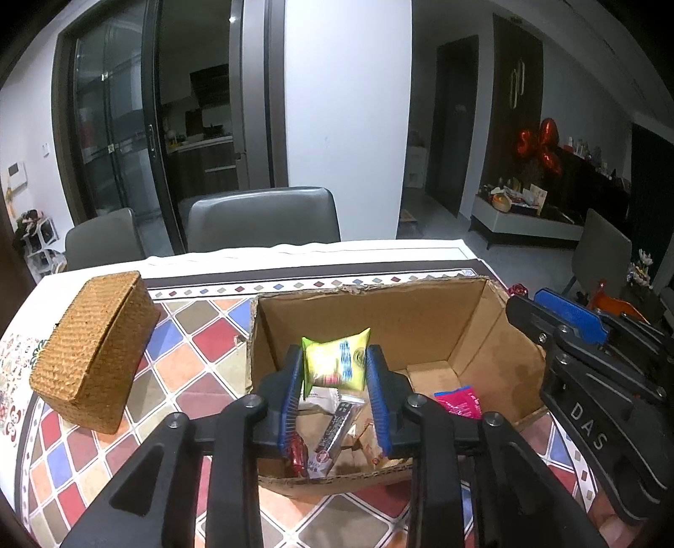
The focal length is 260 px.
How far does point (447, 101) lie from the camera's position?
2.31 metres

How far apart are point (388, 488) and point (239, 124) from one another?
1587 millimetres

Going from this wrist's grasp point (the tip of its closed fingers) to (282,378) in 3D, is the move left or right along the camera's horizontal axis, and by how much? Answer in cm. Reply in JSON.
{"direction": "left", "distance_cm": 1.9}

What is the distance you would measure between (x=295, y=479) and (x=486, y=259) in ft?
7.41

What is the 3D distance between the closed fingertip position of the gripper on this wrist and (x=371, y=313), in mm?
112

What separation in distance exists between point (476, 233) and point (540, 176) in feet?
3.19

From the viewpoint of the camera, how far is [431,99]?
257.7 centimetres

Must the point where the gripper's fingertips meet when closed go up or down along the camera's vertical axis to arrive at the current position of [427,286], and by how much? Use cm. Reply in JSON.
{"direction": "up", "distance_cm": 3.5}

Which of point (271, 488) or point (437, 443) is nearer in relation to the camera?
point (437, 443)

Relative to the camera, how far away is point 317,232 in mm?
596

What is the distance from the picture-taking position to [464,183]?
2.32 metres

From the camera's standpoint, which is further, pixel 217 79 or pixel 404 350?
pixel 217 79

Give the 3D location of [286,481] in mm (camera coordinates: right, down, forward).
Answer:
(-24, 98, 102)

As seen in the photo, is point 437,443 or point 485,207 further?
point 485,207

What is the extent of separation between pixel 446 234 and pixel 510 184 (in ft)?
2.87

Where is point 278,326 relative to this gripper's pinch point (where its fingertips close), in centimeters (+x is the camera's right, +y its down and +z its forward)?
(-5.0, 0.1, 9.9)

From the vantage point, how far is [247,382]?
0.14 m

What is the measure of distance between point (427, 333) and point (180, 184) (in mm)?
3547

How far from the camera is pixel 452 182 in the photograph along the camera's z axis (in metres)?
2.58

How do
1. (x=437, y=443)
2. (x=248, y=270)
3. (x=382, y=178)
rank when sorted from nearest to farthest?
(x=437, y=443), (x=248, y=270), (x=382, y=178)

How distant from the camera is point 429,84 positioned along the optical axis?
2443mm

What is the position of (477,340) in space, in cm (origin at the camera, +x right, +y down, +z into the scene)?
(16.2, 6.1, 25.6)

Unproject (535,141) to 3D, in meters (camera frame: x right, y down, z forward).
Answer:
(1.861, -1.345, 1.564)

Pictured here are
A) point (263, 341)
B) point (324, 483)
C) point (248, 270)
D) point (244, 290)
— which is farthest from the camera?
point (248, 270)

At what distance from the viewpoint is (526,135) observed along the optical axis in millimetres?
1552

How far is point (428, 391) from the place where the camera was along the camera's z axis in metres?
0.28

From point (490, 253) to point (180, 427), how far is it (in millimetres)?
2435
